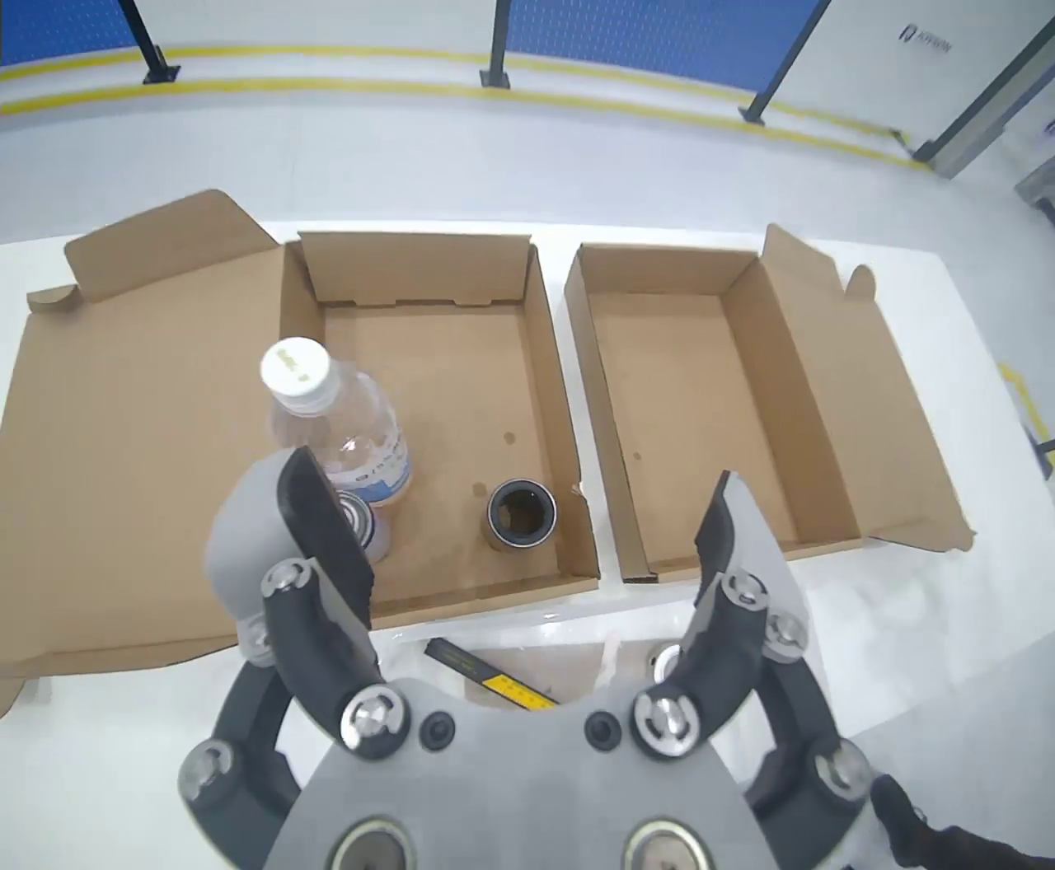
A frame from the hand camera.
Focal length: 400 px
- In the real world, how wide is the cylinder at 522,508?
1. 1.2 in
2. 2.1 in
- 2. 2.1 in
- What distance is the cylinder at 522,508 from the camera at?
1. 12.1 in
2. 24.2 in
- 1. 12.1 in
